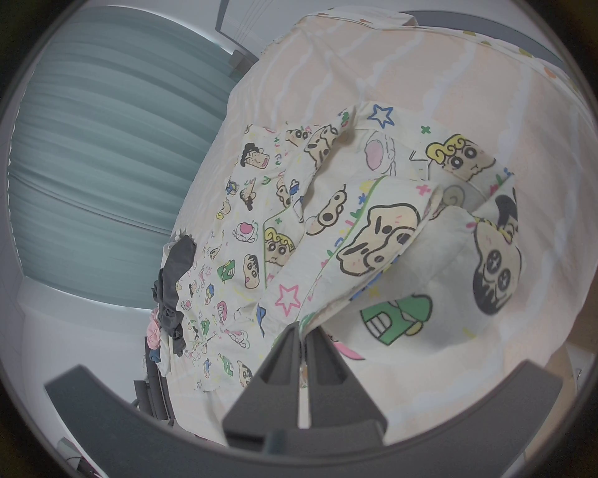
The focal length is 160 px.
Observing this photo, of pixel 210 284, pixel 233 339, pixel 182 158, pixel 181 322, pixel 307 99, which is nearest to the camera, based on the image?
pixel 307 99

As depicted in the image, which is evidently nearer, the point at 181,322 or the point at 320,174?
the point at 320,174

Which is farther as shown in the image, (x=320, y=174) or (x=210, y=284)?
(x=210, y=284)

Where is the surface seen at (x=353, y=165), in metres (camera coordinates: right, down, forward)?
(0.052, -0.070, 0.140)

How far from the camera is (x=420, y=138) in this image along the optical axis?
91 mm

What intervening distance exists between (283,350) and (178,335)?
0.611m

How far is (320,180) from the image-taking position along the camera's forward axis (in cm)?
15.5

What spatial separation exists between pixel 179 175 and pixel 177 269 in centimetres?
116.6

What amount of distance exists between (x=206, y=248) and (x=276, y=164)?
0.871 feet

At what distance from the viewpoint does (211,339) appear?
244mm

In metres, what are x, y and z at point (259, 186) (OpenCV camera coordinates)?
(-0.059, -0.080, 0.234)

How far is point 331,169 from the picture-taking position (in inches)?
5.89

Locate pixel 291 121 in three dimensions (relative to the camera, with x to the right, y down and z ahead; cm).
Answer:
(-1.0, -17.5, 20.7)

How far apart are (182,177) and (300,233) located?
155.8 centimetres

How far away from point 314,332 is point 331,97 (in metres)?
0.245

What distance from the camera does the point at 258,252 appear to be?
0.210 metres

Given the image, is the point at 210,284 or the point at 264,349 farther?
the point at 210,284

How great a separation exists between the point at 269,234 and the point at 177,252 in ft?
1.709

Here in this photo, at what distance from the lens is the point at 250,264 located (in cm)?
21.5

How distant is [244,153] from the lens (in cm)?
25.1

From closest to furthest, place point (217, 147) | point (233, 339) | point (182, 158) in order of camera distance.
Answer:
1. point (233, 339)
2. point (217, 147)
3. point (182, 158)

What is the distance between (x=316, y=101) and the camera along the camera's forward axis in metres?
0.176

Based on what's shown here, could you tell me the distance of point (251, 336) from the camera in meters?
0.178
